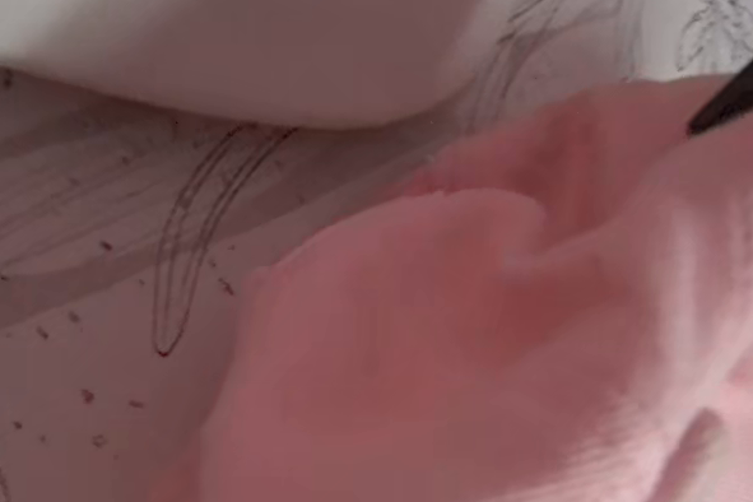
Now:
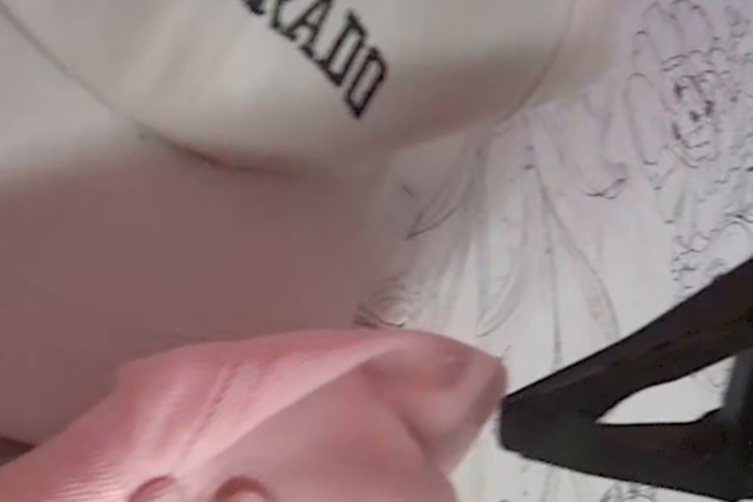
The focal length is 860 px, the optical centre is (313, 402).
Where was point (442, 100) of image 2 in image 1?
out of view
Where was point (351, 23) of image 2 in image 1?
out of view
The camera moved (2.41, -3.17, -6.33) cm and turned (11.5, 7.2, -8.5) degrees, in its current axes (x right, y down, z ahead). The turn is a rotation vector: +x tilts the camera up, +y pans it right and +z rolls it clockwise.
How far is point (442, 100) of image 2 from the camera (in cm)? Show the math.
Same point in image 1: out of view, so can't triangulate
Estimated depth ≈ 23.1 cm
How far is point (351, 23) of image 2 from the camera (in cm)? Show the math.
Same point in image 1: out of view, so can't triangulate
Estimated depth ≈ 20.5 cm
